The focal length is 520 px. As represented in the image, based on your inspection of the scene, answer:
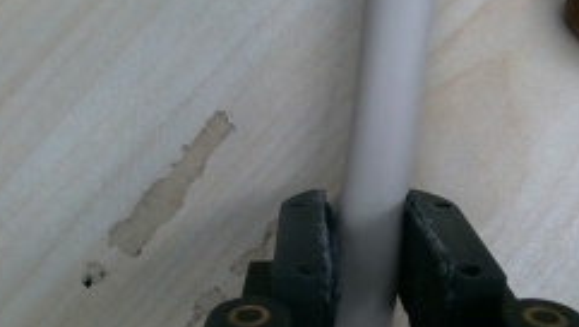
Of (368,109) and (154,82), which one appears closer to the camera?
(368,109)

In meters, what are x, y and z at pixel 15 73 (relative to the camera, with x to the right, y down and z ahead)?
(-0.061, -0.020, 0.122)

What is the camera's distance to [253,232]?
4.60 inches

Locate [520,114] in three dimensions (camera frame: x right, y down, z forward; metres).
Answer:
(0.051, -0.011, 0.112)

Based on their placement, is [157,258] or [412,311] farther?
[157,258]

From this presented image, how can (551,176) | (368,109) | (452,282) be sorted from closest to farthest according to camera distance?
(452,282)
(368,109)
(551,176)

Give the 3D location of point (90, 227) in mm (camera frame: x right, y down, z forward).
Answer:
(-45, 15, 120)

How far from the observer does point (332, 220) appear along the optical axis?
0.302ft

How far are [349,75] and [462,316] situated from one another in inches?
2.46

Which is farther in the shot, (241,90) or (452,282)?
(241,90)

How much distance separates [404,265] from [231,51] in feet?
0.199

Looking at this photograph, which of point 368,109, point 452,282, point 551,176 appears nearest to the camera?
point 452,282

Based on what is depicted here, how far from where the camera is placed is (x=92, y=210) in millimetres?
120

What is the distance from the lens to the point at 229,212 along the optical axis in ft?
0.385

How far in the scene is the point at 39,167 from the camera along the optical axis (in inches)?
4.78

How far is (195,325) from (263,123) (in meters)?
0.048

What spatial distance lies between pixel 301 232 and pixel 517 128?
0.195ft

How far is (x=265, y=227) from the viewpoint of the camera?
11.7 cm

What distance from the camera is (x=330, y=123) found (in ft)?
0.380

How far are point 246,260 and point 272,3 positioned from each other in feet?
0.187

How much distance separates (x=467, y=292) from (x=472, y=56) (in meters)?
0.063

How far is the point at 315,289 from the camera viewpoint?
0.072 m

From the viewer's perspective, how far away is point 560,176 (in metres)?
0.111
